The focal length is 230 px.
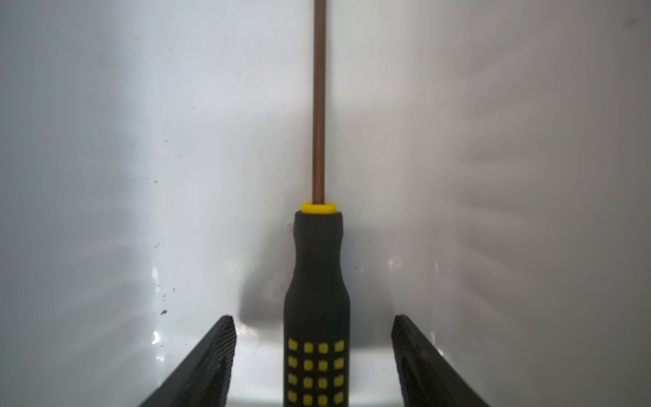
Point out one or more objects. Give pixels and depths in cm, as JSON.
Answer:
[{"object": "dotted handle", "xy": [317, 267], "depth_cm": 8.4}]

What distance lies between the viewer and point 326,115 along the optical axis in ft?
0.317

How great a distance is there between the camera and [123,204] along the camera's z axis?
94 millimetres

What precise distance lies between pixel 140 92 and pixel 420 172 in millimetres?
122

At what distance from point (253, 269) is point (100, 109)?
0.083 m

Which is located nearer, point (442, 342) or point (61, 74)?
point (61, 74)

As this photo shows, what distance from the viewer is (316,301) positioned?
0.081 m

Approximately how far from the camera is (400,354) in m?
0.090

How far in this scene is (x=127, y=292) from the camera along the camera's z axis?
0.098 metres

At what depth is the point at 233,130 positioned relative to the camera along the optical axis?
98 millimetres

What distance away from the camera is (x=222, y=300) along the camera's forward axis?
0.107 metres

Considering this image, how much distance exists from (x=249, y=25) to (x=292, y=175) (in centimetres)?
6.0

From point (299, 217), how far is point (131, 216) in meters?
0.073

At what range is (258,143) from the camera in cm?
9.9

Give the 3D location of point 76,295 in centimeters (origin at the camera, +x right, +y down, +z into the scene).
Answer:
(-8.7, 3.3, 8.1)

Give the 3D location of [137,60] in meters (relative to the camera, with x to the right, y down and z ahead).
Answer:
(-0.075, -0.053, 0.094)

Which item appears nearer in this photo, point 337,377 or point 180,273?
point 337,377
